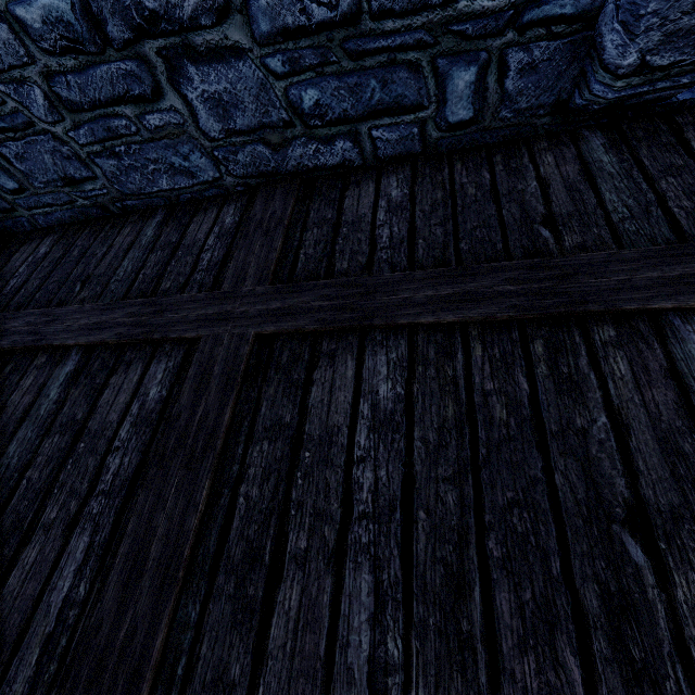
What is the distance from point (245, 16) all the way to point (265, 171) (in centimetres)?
84

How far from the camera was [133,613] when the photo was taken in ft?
3.95

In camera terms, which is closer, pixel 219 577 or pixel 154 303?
pixel 219 577

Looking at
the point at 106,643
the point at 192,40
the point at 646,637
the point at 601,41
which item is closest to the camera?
the point at 646,637

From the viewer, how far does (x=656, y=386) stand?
3.94 feet

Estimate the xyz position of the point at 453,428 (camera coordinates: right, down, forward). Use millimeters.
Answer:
(395, 302, 1298)

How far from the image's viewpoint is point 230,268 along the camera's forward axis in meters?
2.11

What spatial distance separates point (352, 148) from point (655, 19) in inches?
59.8

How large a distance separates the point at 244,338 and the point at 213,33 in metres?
1.65

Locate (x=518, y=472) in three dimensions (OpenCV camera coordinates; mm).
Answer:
(573, 421, 1165)

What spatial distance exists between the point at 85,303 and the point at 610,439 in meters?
2.98

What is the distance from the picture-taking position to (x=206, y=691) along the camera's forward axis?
106cm

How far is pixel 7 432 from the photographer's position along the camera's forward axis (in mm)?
1883

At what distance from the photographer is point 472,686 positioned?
92 centimetres

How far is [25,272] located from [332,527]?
10.7 ft

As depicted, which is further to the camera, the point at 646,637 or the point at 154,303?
the point at 154,303

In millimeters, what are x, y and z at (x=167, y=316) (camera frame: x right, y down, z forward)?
(-1042, -180, 2016)

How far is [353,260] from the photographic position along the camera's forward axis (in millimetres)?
1925

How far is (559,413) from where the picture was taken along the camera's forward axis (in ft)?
4.04

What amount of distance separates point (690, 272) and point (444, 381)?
104cm

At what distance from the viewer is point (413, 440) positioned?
51.7 inches

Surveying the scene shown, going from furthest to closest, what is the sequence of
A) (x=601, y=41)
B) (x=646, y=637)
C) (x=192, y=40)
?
1. (x=192, y=40)
2. (x=601, y=41)
3. (x=646, y=637)
